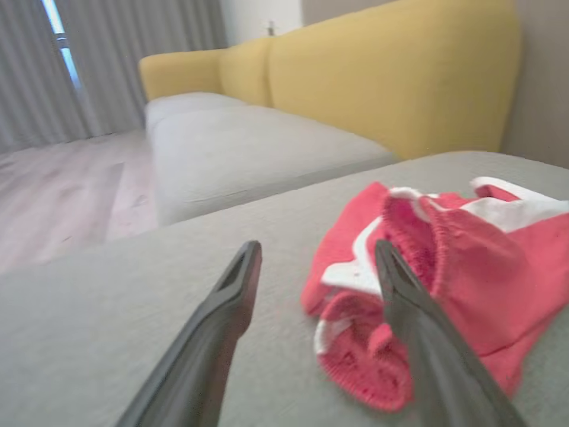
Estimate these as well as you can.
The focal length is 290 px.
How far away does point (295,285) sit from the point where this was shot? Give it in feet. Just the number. 0.8
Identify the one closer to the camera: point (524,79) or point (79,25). point (524,79)
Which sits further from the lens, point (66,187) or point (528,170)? point (66,187)
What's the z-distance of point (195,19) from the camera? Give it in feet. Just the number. 10.4
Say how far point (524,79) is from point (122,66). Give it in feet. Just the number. 11.5
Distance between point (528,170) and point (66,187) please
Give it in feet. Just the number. 7.1
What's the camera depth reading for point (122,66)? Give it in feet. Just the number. 10.2
